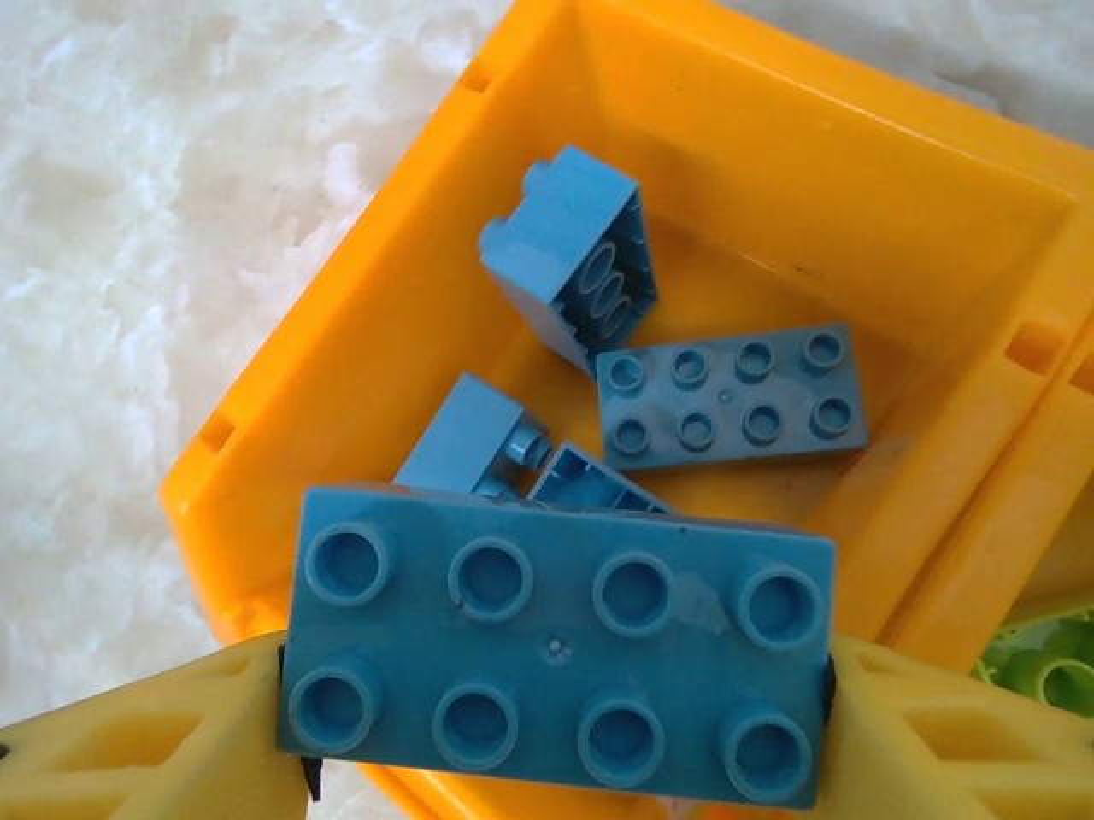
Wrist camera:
For the flat two-by-four to come early in a sideways sweep across the picture, which side should the sweep start on, right or left?
Answer:
Right.
Tapping the flat two-by-four on its right edge sends it which way, toward the centre or away from the centre of the image?
Answer:
Toward the centre.
If tape were laid horizontally from the left edge of the picture, which would it reach using less tape, the light green brick located at <1045, 668> or the blue two-by-four studded plastic brick located at <556, 658>?
Answer:
The blue two-by-four studded plastic brick.
Once the picture is given a quarter turn to the right, is the blue two-by-four studded plastic brick located at <556, 658> positioned lower or higher than the light green brick located at <1045, 668>?
Answer:
Higher.
If the tilted two-by-two and the blue two-by-four studded plastic brick located at <556, 658> were towed in a line straight toward the camera, would the tilted two-by-two be in front?
Answer:
No.
If the image were displayed upside down on a monitor, which of the flat two-by-four or the blue two-by-four studded plastic brick located at <556, 658> would a viewer see further up the screen?
Answer:
The blue two-by-four studded plastic brick.
